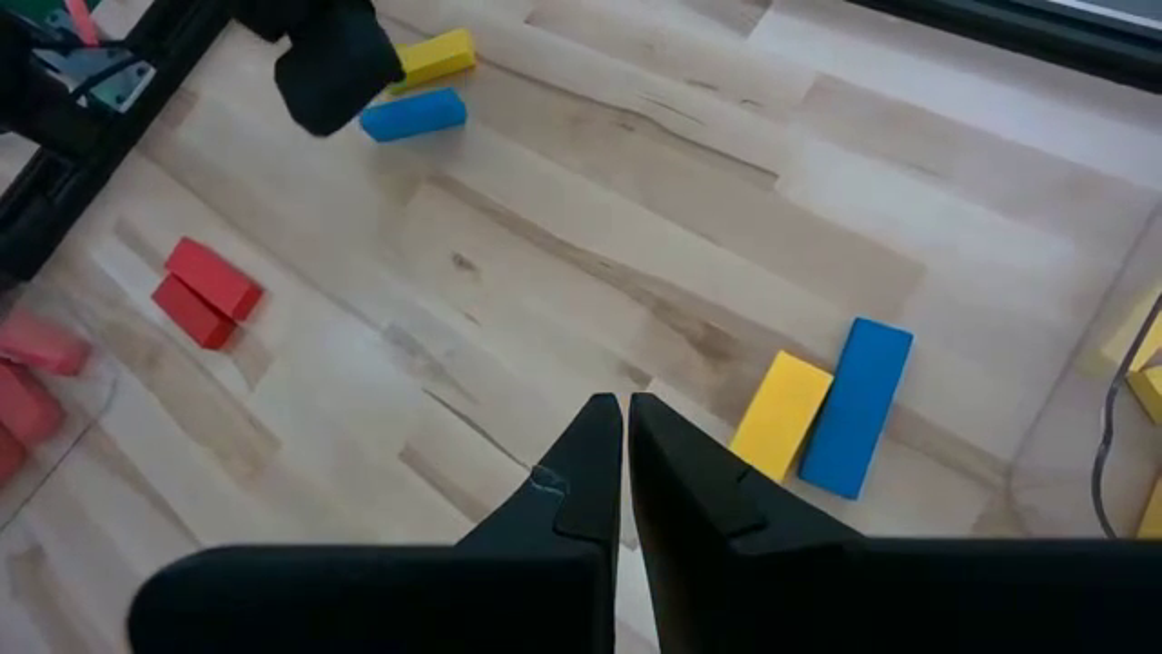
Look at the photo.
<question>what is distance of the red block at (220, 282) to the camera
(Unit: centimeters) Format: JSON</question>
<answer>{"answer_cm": 44.2}</answer>
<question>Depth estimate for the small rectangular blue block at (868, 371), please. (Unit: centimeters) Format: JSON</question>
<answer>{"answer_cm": 30.1}</answer>
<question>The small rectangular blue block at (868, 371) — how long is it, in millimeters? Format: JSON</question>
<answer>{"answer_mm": 89}</answer>
